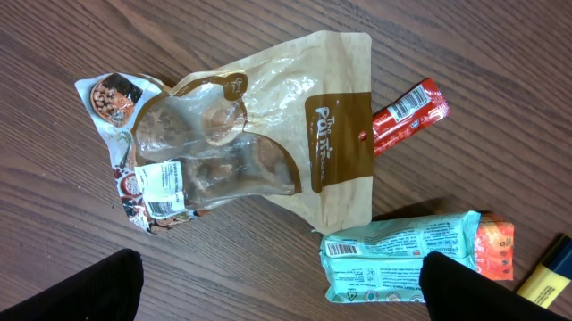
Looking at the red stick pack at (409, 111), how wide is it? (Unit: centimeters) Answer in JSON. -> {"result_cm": 3.1}
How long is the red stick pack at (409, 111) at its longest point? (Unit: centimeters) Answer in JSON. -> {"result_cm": 6.2}
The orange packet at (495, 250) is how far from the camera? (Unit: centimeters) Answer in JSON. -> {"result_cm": 23.9}
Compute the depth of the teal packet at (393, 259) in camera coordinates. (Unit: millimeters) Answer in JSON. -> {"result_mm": 236}
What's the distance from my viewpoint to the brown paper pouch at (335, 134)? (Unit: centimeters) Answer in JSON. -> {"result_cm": 21.4}
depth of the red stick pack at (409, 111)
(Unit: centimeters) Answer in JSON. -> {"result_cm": 23.1}
